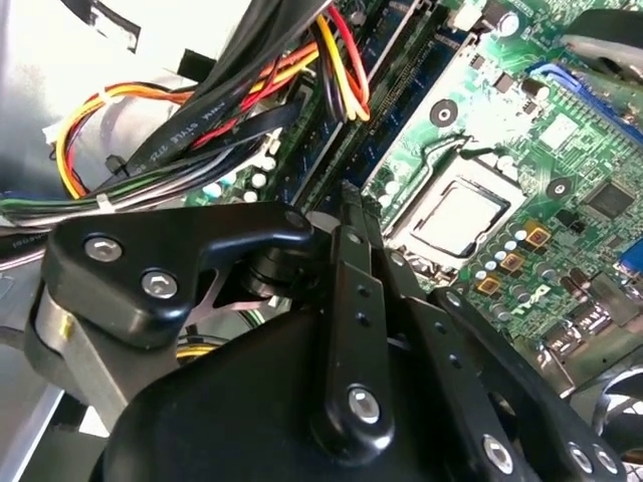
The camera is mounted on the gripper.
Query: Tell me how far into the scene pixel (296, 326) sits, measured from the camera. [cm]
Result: 8.3cm.
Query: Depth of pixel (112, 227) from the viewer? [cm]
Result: 7.8cm.
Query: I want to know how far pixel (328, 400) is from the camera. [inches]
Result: 2.4in.
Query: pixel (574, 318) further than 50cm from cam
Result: No.
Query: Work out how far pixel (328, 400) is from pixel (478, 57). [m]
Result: 0.146m.
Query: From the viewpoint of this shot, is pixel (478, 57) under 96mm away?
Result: No.
